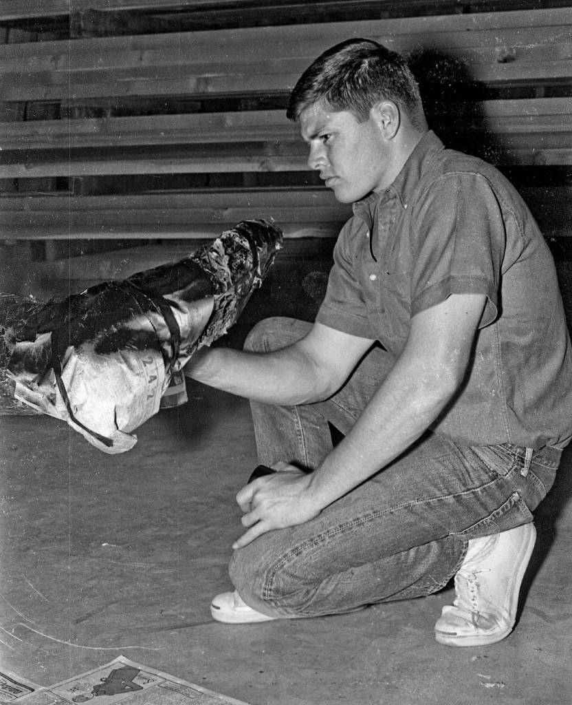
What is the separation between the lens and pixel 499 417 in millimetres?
1373

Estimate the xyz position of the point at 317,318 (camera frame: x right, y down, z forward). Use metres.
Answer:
(0.06, -0.06, 1.65)

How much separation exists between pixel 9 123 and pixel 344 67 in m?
0.62

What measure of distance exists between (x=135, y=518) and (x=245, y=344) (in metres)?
0.52

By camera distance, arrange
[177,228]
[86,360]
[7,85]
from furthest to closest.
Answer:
1. [177,228]
2. [7,85]
3. [86,360]

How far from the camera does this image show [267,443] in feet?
5.42

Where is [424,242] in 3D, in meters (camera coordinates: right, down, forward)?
(0.21, -0.16, 1.30)

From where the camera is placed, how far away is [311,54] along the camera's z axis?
8.30 feet

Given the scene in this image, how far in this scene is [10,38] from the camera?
85.0 inches

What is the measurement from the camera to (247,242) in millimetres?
1447

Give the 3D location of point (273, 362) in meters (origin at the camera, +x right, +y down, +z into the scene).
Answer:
(-0.02, 0.02, 1.55)

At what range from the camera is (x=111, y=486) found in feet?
6.98

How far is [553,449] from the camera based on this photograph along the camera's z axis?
1.44 m

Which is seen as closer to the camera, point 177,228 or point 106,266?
point 106,266

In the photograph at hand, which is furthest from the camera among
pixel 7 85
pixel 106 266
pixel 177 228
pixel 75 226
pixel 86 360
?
pixel 177 228

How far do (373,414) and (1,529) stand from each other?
100 centimetres

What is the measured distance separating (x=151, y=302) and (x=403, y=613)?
2.32 ft

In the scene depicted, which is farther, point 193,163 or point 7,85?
point 193,163

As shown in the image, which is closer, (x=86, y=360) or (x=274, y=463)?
(x=86, y=360)

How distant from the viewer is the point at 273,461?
164 centimetres

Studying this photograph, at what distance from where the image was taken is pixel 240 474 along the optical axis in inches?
87.2

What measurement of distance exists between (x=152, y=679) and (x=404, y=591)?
0.46 metres

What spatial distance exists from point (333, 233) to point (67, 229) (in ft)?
3.69
